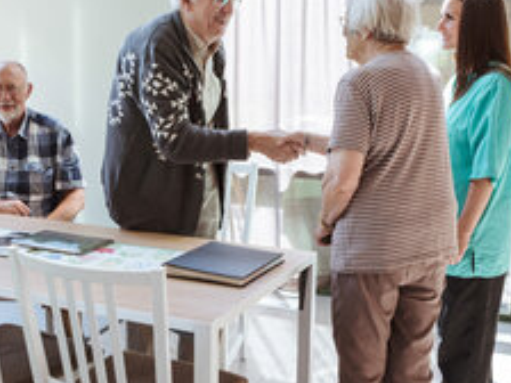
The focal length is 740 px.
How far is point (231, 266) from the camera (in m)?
2.016
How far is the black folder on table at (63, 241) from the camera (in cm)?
224.6
